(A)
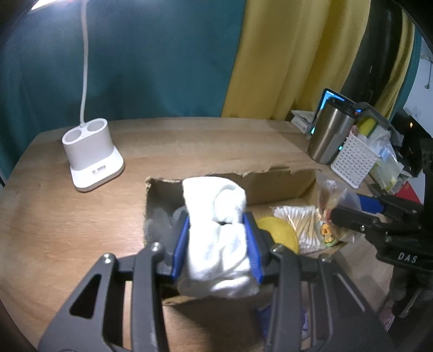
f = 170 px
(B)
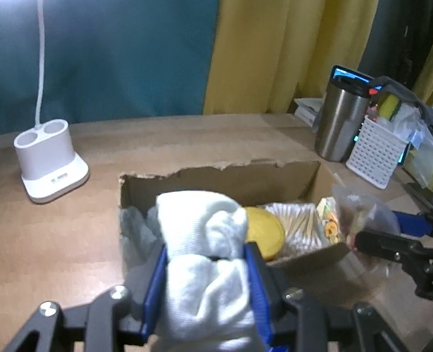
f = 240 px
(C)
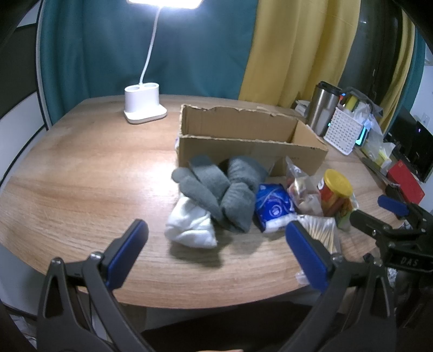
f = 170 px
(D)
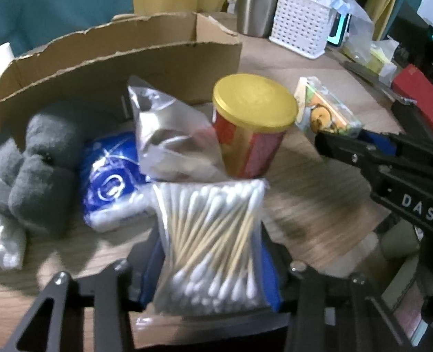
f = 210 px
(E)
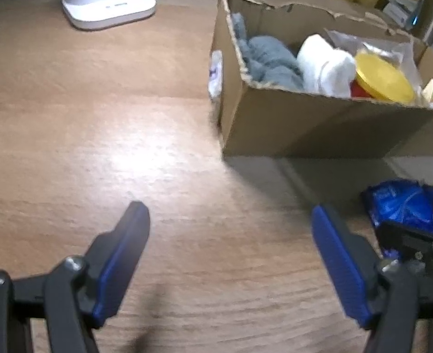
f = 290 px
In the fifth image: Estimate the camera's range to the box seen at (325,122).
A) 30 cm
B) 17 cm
B
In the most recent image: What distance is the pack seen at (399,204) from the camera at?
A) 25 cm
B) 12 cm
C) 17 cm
C
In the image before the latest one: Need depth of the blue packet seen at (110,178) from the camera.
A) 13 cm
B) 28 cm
A
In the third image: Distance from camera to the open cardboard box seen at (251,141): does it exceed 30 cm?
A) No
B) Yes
A
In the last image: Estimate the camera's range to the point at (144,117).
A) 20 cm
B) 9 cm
A
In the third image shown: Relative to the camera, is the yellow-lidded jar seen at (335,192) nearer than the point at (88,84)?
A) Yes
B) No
A
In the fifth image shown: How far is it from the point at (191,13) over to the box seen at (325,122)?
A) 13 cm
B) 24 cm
B
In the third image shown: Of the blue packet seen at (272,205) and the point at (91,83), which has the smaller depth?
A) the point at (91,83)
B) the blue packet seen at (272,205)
B
